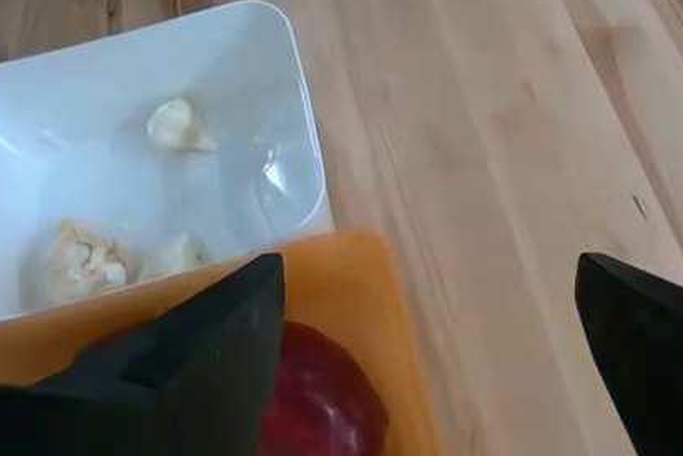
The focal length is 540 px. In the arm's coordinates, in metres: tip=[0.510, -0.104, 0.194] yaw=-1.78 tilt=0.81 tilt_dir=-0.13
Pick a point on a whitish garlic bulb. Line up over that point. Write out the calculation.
Whitish garlic bulb: pixel (175, 123)
Going straight down, the gripper lands at: (442, 380)
Gap right in the image ≈ -0.156 m
Gap up in the image ≈ 0.143 m
Image right, in the arm's axes = (cos(yaw), sin(yaw)) = (cos(-1.78), sin(-1.78)) = (-0.208, -0.978)
Image up, in the arm's axes = (-sin(yaw), cos(yaw)) = (0.978, -0.208)
Move = gap right × image right + gap up × image up = -0.156 × (-0.208, -0.978) + 0.143 × (0.978, -0.208) = (0.172, 0.123) m
New position = tip + move = (0.510, -0.104) + (0.172, 0.123) = (0.682, 0.019) m
Distance to move = √(0.172² + 0.123²) = 0.211 m
Already lined up (within 0.02 m)? 0.211 ≥ 0.02, so no
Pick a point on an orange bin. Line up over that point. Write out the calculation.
Orange bin: pixel (344, 292)
Going straight down, the gripper lands at: (442, 380)
Gap right in the image ≈ -0.050 m
Gap up in the image ≈ 0.041 m
Image right, in the arm's axes = (cos(yaw), sin(yaw)) = (cos(-1.78), sin(-1.78)) = (-0.208, -0.978)
Image up, in the arm's axes = (-sin(yaw), cos(yaw)) = (0.978, -0.208)
Move = gap right × image right + gap up × image up = -0.050 × (-0.208, -0.978) + 0.041 × (0.978, -0.208) = (0.050, 0.040) m
New position = tip + move = (0.510, -0.104) + (0.050, 0.040) = (0.560, -0.064) m
Distance to move = √(0.050² + 0.040²) = 0.064 m
Already lined up (within 0.02 m)? 0.064 ≥ 0.02, so no
